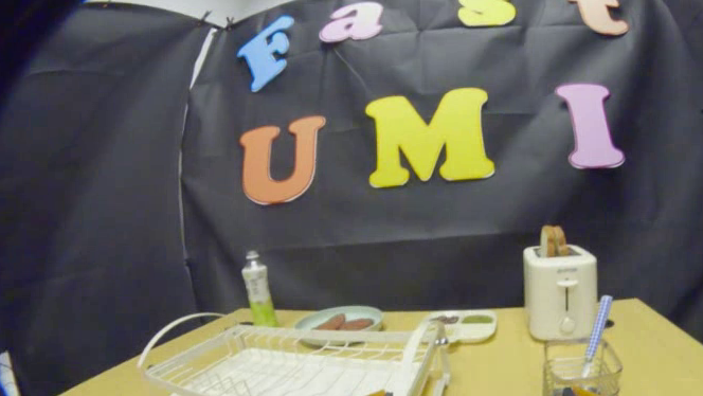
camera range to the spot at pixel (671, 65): 66.6 centimetres
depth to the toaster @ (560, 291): 46.5 centimetres
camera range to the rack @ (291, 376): 49.0 centimetres
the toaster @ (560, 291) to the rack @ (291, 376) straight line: 48.8 centimetres
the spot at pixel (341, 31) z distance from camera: 111.3 centimetres
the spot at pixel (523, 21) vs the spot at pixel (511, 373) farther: the spot at pixel (523, 21)
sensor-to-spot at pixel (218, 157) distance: 123.7 centimetres
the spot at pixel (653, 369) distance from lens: 29.2 centimetres
